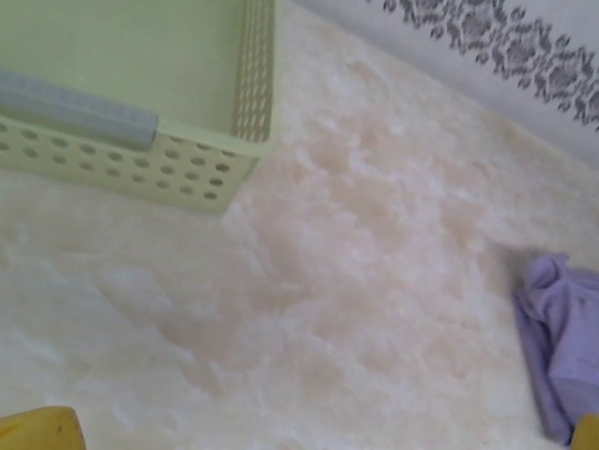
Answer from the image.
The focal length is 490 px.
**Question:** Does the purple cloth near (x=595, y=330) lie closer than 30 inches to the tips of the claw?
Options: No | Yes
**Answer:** Yes

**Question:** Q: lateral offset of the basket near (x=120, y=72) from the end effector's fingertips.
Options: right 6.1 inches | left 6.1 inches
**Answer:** left 6.1 inches

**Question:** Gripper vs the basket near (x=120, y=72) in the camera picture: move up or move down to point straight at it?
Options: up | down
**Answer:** up

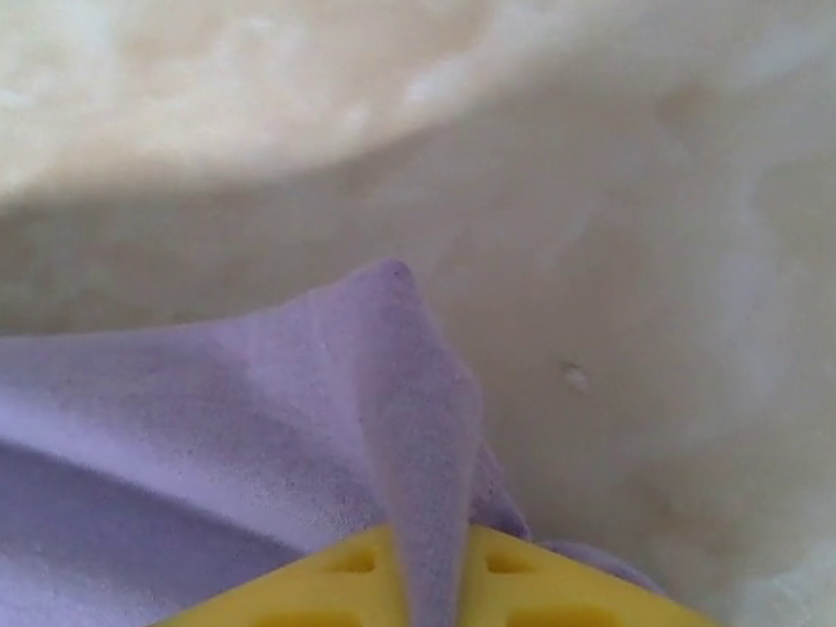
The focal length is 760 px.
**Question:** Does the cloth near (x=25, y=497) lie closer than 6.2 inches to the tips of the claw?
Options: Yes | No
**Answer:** Yes

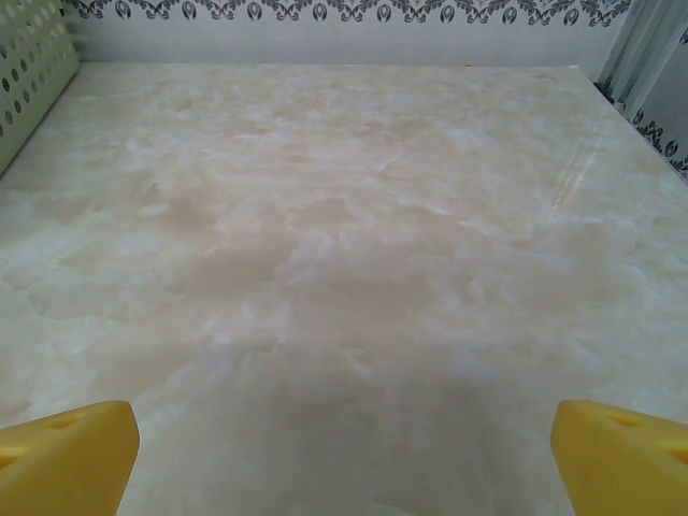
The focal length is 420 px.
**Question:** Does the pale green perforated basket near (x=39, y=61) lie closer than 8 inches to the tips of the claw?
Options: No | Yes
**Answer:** No

